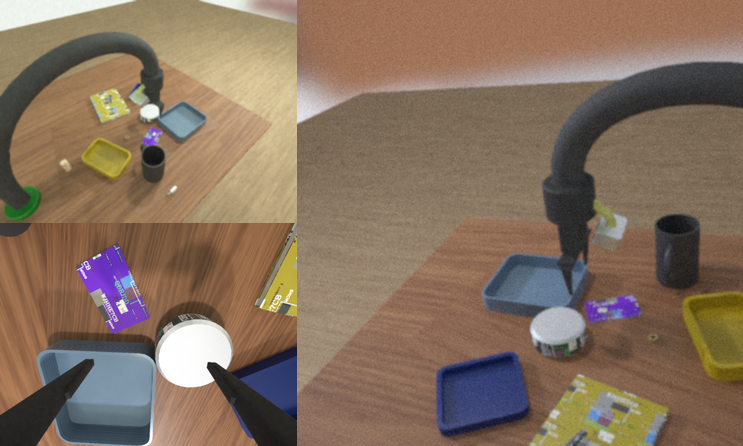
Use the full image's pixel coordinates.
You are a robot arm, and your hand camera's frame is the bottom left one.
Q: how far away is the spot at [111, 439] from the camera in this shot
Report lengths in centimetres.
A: 22.0
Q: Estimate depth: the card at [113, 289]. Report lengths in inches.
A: 6.3
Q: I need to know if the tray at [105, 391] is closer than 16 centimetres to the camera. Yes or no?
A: No.
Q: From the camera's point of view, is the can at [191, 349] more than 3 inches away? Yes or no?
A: Yes.
